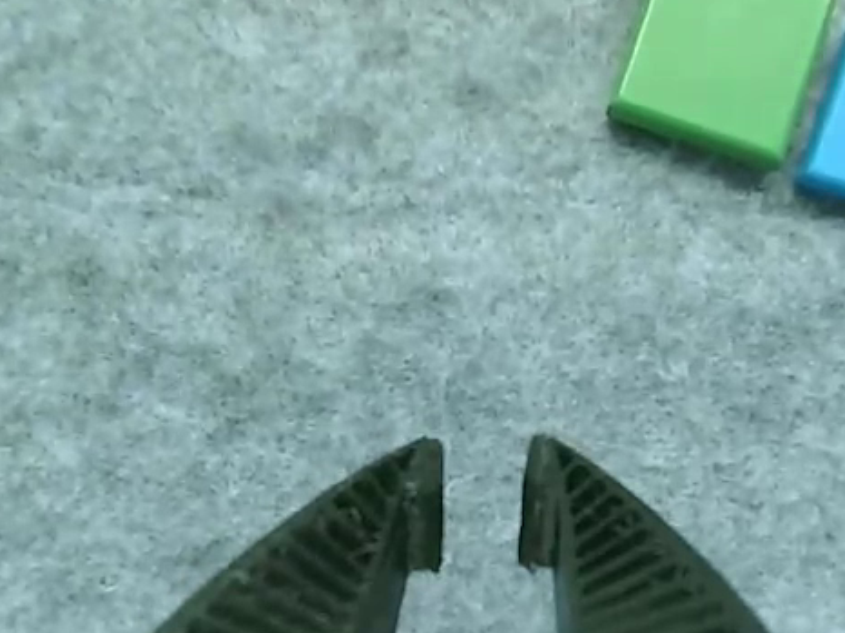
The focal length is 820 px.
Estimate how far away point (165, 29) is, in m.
0.170
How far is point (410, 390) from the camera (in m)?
0.162
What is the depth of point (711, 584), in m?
0.096
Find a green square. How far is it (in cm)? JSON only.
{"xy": [731, 35], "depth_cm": 16.1}
